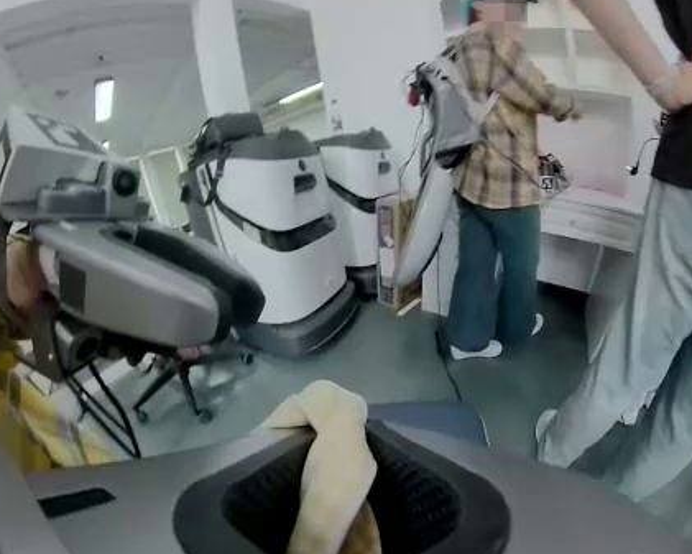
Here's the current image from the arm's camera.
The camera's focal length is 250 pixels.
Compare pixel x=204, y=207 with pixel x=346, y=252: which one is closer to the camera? pixel x=204, y=207
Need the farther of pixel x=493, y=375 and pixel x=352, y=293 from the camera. pixel x=352, y=293
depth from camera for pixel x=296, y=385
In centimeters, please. 114.2 centimetres
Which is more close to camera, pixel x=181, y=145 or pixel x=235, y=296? pixel x=235, y=296
